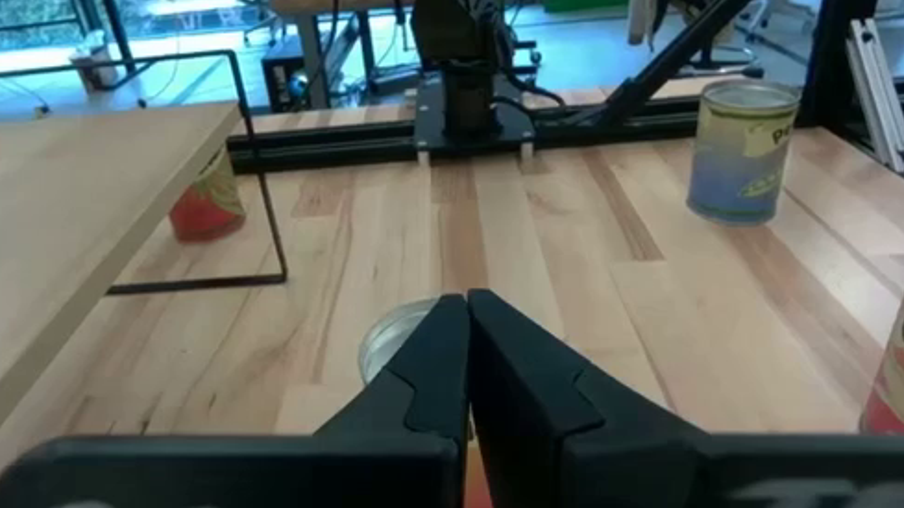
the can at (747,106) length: 11.3 cm.
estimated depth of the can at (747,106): 43.5 cm.
